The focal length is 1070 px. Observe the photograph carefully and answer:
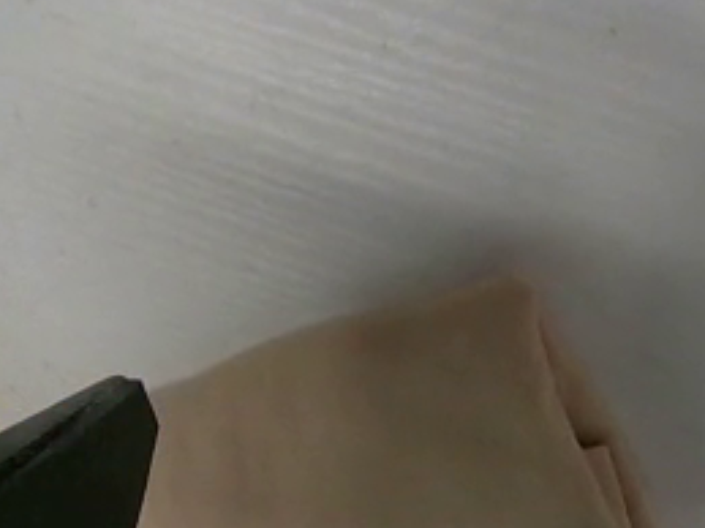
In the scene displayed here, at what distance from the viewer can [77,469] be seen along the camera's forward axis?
0.13m

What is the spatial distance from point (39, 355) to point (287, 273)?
0.214 feet

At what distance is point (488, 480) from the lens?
0.749 feet

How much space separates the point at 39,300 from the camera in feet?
0.82

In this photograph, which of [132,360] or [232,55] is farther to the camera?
[132,360]

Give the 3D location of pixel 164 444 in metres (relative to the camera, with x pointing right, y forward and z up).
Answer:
(-0.042, 0.245, -0.041)

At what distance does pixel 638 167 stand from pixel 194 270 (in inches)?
3.83

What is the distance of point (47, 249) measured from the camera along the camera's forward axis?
0.24 m

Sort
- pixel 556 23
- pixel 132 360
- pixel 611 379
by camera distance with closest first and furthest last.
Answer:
pixel 556 23, pixel 611 379, pixel 132 360

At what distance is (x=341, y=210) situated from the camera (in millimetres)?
223

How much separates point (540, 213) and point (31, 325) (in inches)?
4.72

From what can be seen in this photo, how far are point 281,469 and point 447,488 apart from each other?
37mm

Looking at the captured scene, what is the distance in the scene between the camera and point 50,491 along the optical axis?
0.12 m

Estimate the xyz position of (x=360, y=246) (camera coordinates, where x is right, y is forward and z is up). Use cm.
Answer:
(0.2, 22.5, 0.4)

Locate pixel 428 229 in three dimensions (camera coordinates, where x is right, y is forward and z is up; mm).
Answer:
(16, 219, 7)

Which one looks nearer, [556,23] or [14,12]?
[556,23]

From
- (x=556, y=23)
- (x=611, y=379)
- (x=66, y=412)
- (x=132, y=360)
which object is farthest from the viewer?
(x=132, y=360)

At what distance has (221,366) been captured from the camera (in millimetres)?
241

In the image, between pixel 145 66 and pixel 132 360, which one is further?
pixel 132 360

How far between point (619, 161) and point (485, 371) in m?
0.05

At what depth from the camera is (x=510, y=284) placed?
215 mm

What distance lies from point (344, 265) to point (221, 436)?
49 millimetres

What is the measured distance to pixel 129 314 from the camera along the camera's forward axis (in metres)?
0.24
